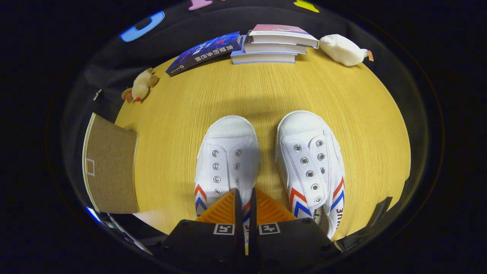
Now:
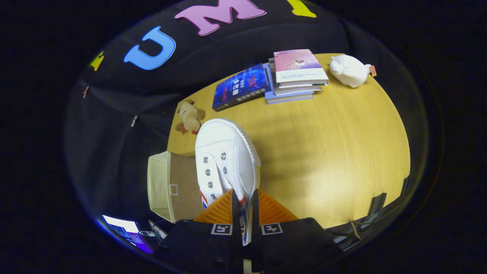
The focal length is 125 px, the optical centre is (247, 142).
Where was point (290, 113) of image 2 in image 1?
[261, 73]
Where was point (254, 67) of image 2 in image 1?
[229, 33]
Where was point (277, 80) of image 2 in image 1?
[251, 34]
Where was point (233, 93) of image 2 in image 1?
[194, 53]
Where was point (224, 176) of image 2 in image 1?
moved
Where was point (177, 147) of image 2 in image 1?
[122, 119]
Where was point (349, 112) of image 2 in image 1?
[344, 84]
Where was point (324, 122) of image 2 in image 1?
[310, 87]
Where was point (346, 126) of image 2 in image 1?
[341, 98]
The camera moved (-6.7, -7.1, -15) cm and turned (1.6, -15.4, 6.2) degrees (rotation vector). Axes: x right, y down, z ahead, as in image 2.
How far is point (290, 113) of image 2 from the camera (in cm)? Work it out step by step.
Same point in image 1: (261, 73)
Lens distortion: too large to triangulate
Depth by eye ≈ 38.8 cm
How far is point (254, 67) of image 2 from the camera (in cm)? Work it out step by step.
Same point in image 1: (229, 33)
Lens distortion: too large to triangulate
Depth by eye ≈ 45.3 cm
